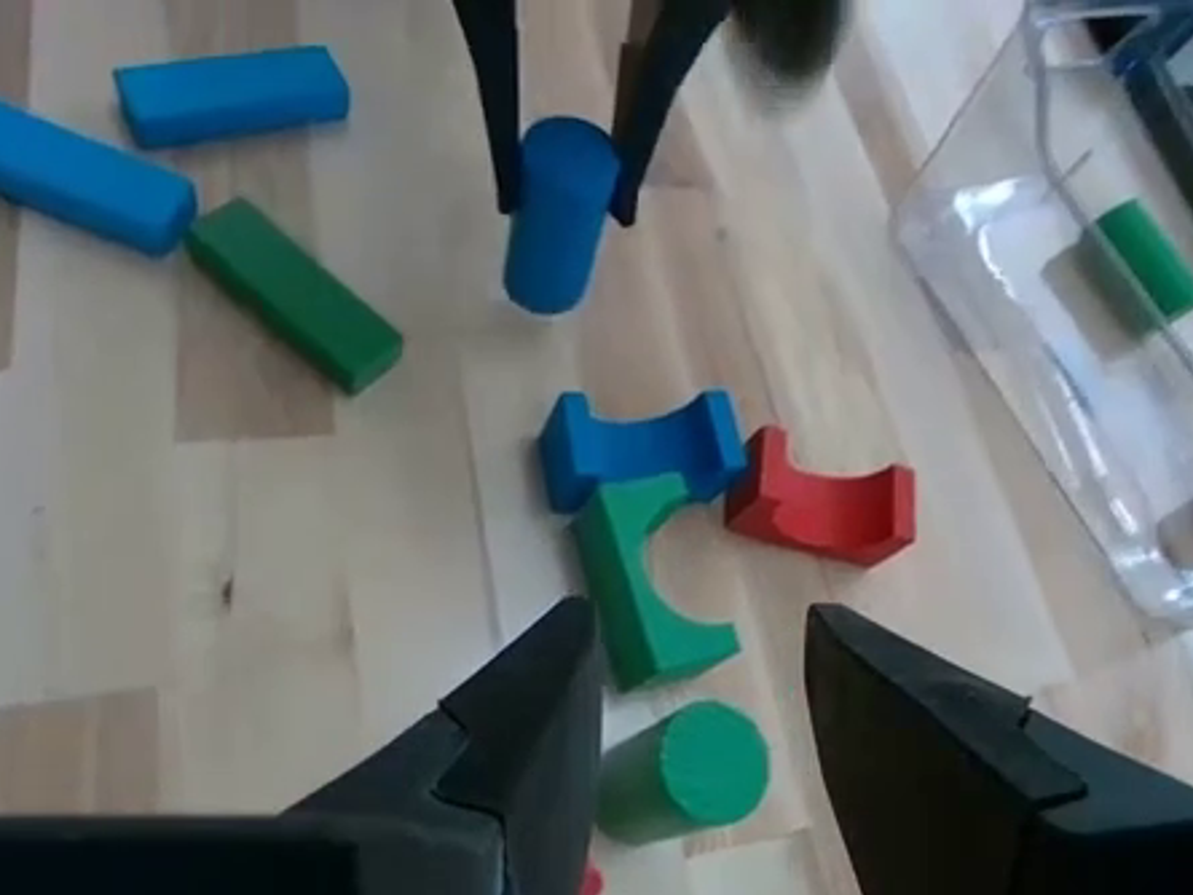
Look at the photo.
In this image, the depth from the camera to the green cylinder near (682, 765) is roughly 20.7 centimetres.
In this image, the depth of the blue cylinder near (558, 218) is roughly 26.6 centimetres.
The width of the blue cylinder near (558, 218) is 2.7 centimetres.
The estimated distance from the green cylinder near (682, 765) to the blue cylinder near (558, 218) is 16.4 centimetres.
